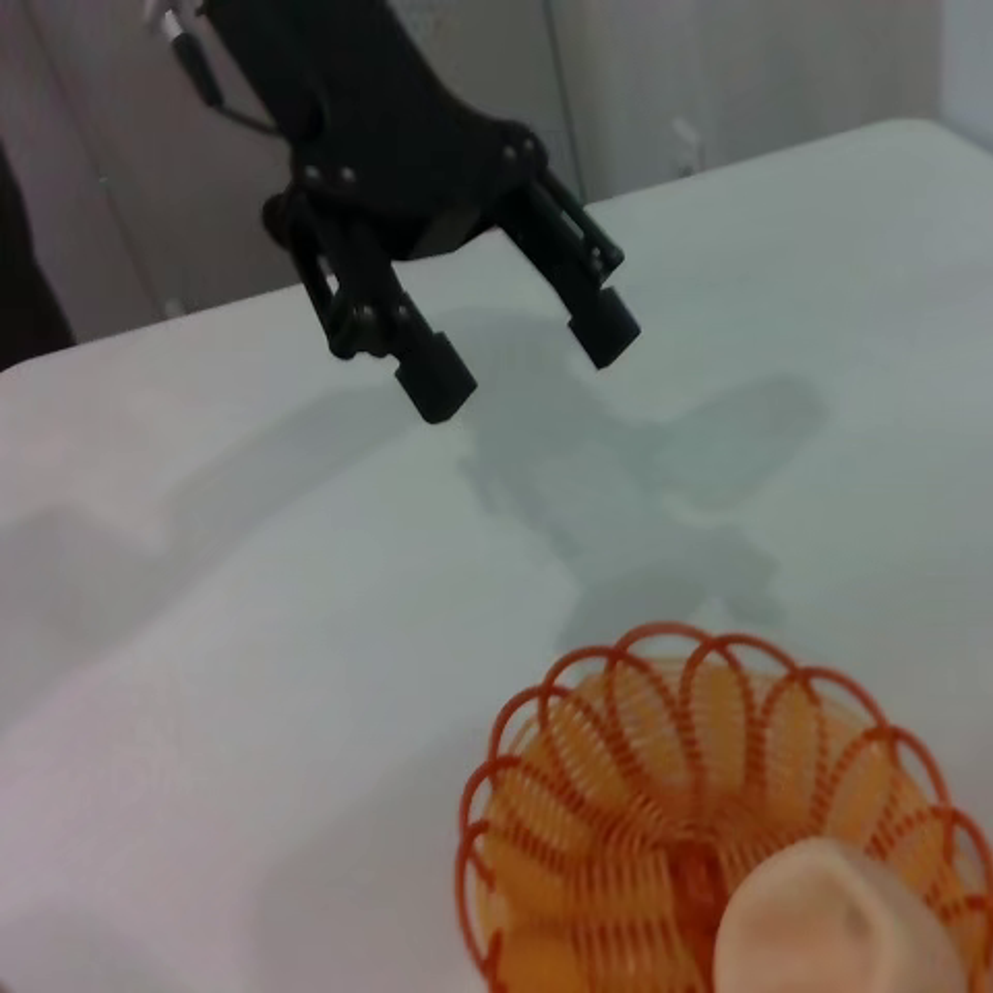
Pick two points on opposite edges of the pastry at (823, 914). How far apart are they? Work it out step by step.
Actual size ~ 5.0 cm
Opposite edges: (725, 914), (934, 914)
Apparent size = 934 - 725 = 209 px
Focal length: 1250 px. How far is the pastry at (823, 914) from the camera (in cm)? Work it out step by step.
Depth = focal length * actual size / apparent size = 1250 * 5.0 / 209 = 29.9 cm
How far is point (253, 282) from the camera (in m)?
1.910
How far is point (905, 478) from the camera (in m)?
0.539
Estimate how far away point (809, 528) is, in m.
0.519
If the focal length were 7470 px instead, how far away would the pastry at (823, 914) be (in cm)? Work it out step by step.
Depth = focal length * actual size / apparent size = 7470 * 5.0 / 209 = 178.7 cm
